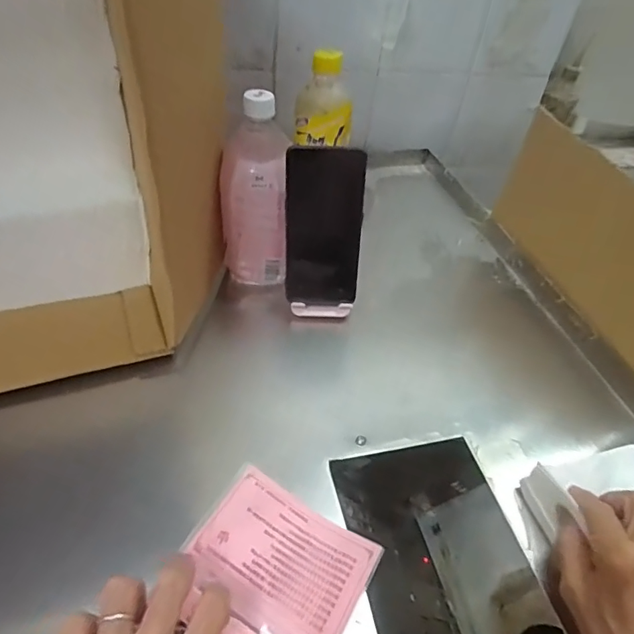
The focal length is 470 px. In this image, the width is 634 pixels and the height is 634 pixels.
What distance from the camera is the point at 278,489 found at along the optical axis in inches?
14.32

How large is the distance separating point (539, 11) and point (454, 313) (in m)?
0.496

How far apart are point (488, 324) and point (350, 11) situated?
45.7cm

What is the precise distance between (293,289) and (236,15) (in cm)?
38.0

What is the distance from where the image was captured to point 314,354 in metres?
0.520

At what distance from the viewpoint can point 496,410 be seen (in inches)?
18.87

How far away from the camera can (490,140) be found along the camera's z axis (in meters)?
0.811

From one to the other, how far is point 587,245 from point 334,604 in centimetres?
41.3

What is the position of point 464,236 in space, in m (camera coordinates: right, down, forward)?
(0.202, -0.111, 0.639)

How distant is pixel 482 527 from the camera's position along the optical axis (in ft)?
1.561

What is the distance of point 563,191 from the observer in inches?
19.71

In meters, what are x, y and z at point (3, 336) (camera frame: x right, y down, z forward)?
(-0.288, 0.018, 0.428)

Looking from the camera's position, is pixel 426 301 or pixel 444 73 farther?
pixel 444 73

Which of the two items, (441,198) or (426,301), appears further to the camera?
(441,198)

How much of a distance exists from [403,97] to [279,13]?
22.0 centimetres

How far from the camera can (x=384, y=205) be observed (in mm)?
673

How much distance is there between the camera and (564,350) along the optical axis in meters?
0.491

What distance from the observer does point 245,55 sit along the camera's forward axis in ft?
2.073

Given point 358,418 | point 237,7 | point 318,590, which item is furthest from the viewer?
point 237,7

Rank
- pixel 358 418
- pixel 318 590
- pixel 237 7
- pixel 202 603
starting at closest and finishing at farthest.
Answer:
pixel 202 603 → pixel 318 590 → pixel 358 418 → pixel 237 7

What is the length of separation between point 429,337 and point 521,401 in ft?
0.371

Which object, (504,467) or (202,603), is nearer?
(202,603)

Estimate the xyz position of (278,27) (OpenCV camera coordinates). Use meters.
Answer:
(-0.052, -0.389, 0.624)
